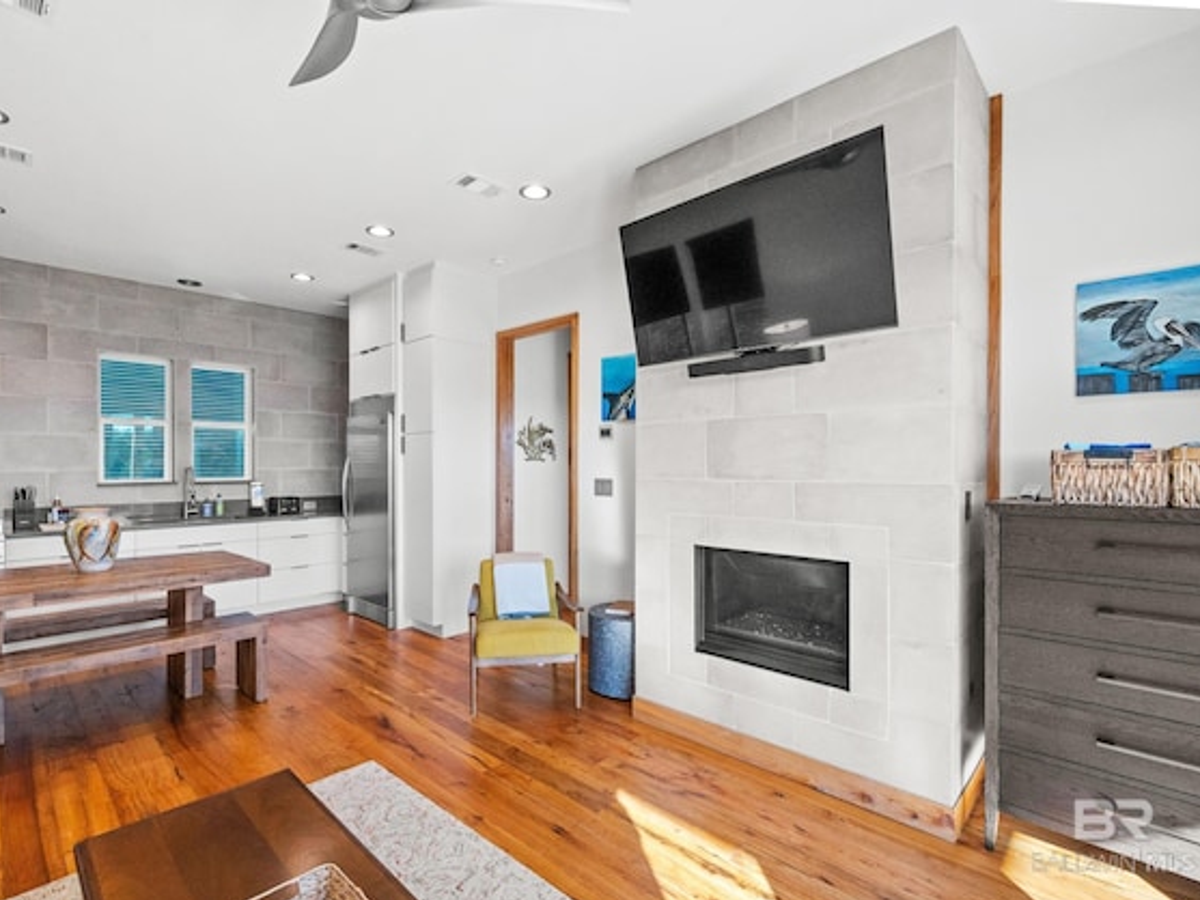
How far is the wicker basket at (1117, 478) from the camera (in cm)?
196.8
